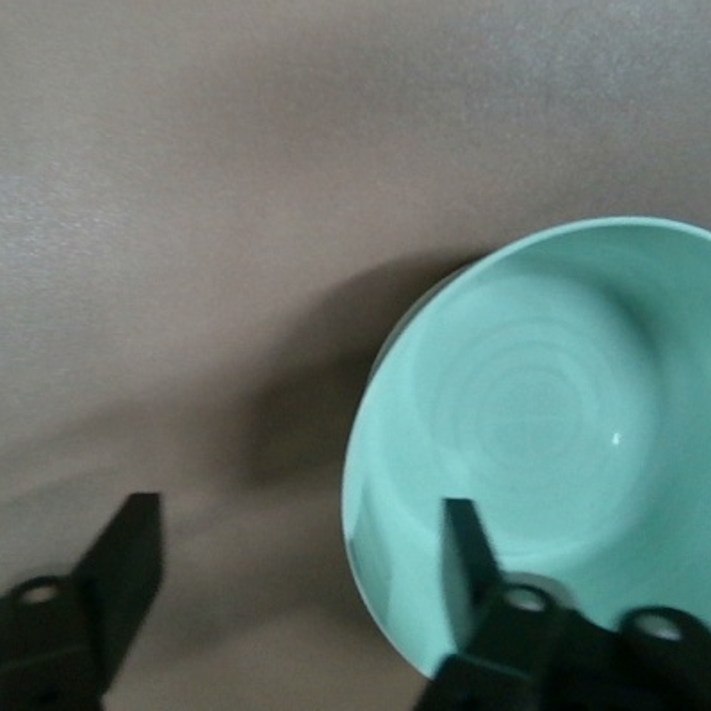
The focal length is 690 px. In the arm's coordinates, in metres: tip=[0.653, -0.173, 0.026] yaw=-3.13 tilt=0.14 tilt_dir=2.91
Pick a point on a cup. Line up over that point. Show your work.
Cup: at (617, 382)
Where the gripper would land: (293, 503)
Offset right in the image ≈ 0.093 m
Offset up in the image ≈ 0.030 m
Image right, in the arm's axes = (cos(yaw), sin(yaw)) = (cos(-3.13), sin(-3.13)) = (-1.000, -0.012)
Image up, in the arm's axes = (-sin(yaw), cos(yaw)) = (0.012, -1.000)
Move = offset right × image right + offset up × image up = 0.093 × (-1.000, -0.012) + 0.030 × (0.012, -1.000) = (-0.093, -0.031) m
Goal = tip + move = (0.653, -0.173) + (-0.093, -0.031) = (0.560, -0.204) m
Length of the move = √((-0.093)² + (-0.031)²) = 0.098 m
Lined up before the move (within 0.02 m)? 0.098 ≥ 0.02, so no
